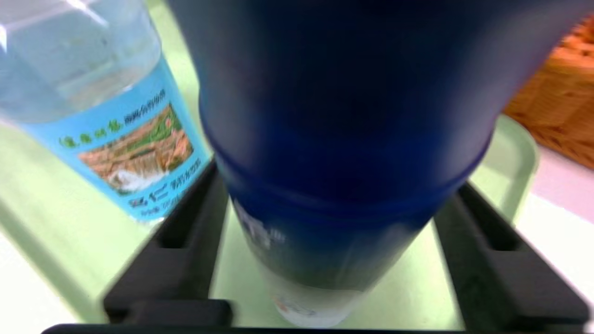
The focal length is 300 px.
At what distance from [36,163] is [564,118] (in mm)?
359

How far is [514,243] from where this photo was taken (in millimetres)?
76

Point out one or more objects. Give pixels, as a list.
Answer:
- navy-capped bottle (343,116)

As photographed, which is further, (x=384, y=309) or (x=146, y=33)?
(x=384, y=309)

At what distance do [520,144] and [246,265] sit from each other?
8.02 inches

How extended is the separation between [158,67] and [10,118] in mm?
49

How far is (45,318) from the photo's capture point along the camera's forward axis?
162 millimetres

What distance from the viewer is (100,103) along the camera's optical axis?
101 millimetres

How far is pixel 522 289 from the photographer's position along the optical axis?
0.213 ft

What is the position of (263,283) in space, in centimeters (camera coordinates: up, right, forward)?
(-6.4, -2.0, 16.9)

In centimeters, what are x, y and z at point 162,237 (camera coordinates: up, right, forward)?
(-1.8, -3.6, 7.8)

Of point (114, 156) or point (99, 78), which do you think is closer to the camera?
point (99, 78)

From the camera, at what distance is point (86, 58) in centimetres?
9.2

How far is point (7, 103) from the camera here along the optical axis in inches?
3.61

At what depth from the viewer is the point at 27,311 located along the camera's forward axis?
0.164 meters

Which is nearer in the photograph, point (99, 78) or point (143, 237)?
point (99, 78)

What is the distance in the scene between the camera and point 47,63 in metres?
0.087

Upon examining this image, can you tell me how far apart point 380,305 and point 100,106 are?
0.520ft
